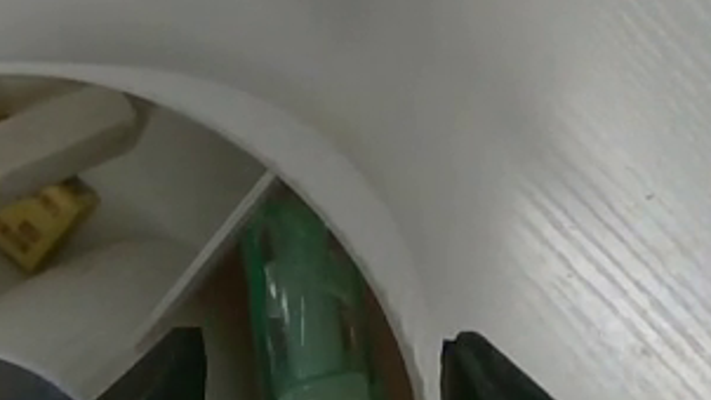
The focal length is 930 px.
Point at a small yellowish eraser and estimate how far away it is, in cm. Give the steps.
Location: (31, 227)
Edges: (3, 249), (71, 181)
Apparent size = sqrt((71 - 3)^2 + (249 - 181)^2) = 96 px
Real size ≈ 2.3 cm
Distance = focal length * real size / apparent size = 930 * 2.3 / 96 = 22.3 cm
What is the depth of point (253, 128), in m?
0.183
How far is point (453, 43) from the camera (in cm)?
24.0
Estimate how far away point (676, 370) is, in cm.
24.6
